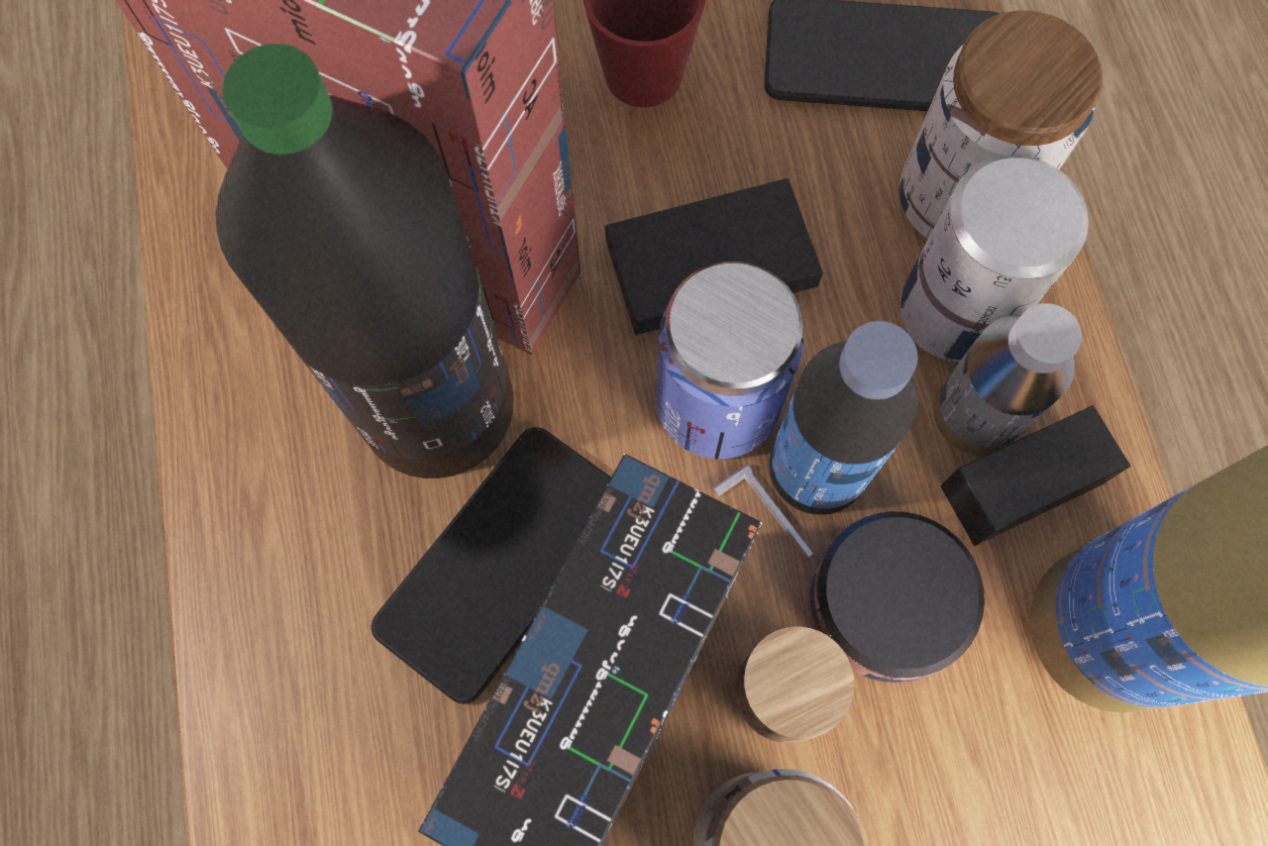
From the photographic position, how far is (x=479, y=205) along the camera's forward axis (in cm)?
50.4

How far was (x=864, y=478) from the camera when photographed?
57.3 cm

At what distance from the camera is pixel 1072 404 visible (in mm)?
657

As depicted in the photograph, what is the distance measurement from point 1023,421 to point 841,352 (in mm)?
138

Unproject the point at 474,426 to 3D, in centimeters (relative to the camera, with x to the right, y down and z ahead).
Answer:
(-8.1, 0.2, 59.3)

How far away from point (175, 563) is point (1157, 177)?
62.78 inches

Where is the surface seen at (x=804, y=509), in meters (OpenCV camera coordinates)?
(0.093, 0.047, 0.633)

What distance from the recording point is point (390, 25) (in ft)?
1.344

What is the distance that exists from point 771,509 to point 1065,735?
190 mm

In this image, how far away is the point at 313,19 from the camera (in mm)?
423

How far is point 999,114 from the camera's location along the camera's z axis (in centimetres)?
56.3

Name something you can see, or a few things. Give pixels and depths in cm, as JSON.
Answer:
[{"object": "jar", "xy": [1002, 106], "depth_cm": 56.5}, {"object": "cylinder", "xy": [794, 686], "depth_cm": 55.8}]

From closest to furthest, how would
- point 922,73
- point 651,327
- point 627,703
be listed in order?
1. point 627,703
2. point 651,327
3. point 922,73

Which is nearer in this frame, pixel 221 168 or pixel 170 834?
pixel 221 168

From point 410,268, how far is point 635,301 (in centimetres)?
24.5

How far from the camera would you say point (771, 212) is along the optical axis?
0.670m

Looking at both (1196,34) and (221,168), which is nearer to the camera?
(221,168)

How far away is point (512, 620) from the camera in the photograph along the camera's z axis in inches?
24.12
